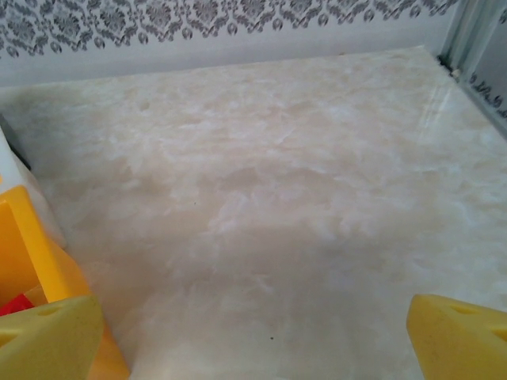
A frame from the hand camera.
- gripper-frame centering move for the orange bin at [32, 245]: left 0.115 m and down 0.021 m
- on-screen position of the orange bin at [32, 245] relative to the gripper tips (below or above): above
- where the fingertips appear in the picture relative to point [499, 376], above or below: above
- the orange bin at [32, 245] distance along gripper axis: 0.064 m
